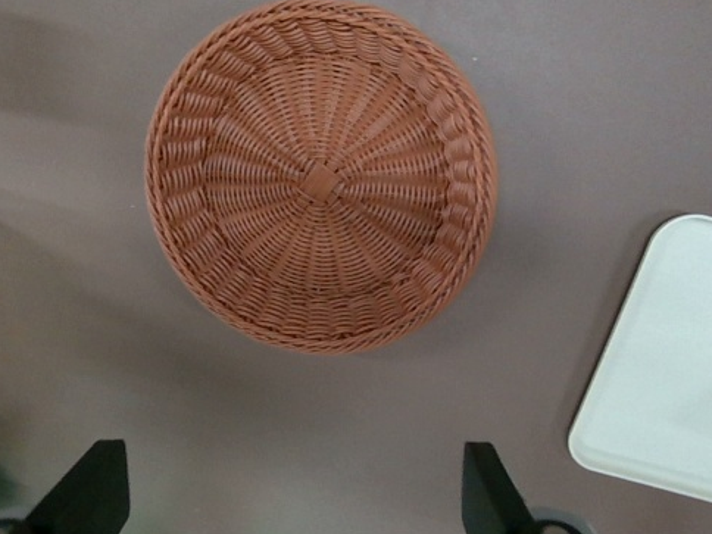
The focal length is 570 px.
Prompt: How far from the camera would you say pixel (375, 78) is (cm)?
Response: Pixel (375, 78) sits about 47.7 cm away.

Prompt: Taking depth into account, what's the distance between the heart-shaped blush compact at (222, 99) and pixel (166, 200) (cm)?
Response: I'd need a view that shows the heart-shaped blush compact, and this one doesn't.

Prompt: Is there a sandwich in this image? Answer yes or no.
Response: No

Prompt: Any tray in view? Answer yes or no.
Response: Yes

